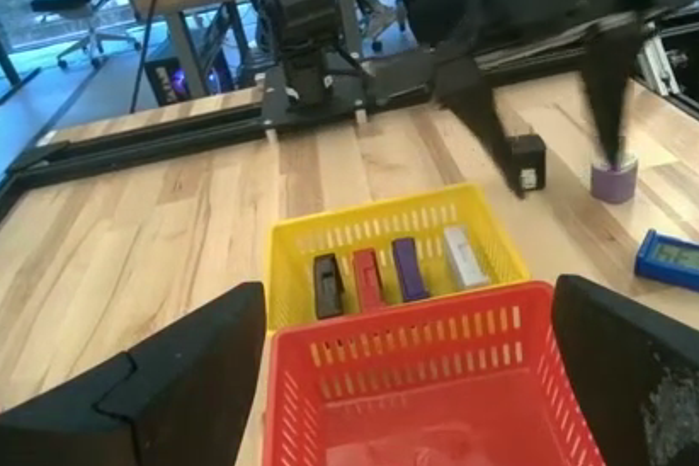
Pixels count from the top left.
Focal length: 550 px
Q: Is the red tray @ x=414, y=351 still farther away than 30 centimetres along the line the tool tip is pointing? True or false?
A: False
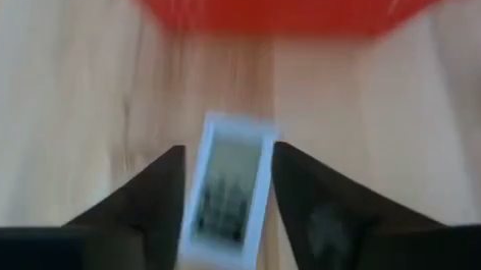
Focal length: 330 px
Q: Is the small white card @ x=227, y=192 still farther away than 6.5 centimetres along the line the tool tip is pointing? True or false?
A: False
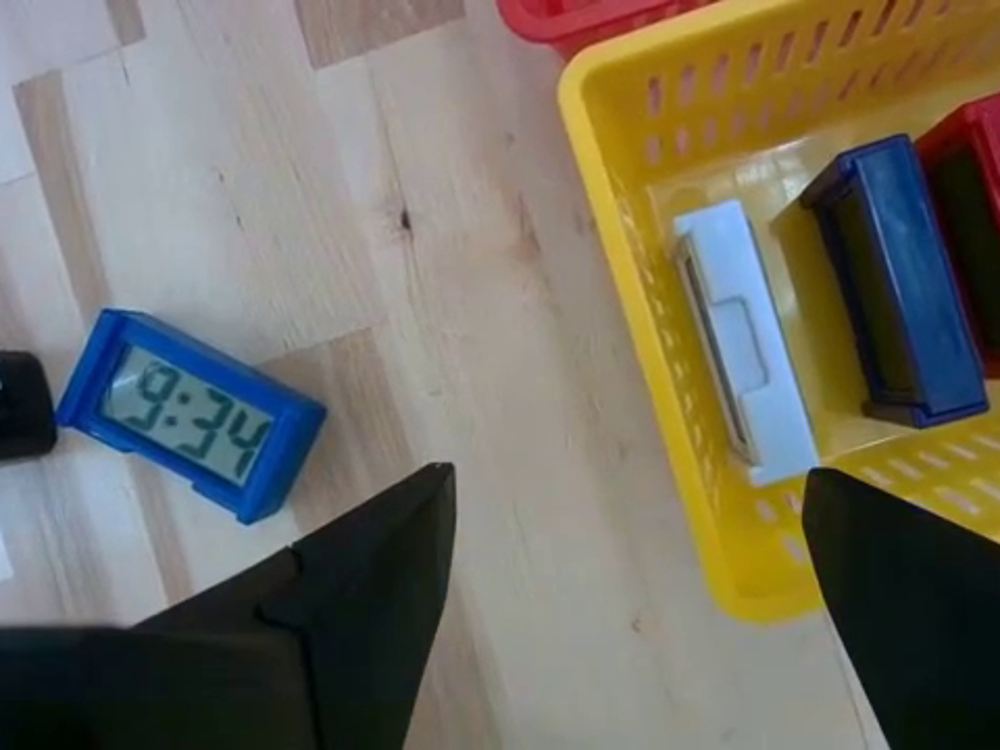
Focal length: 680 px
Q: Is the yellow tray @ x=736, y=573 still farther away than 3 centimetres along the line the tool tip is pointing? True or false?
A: False
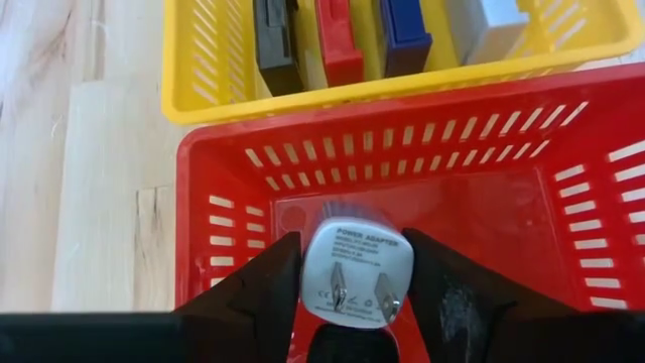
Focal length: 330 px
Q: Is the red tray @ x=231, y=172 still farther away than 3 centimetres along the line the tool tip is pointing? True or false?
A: False
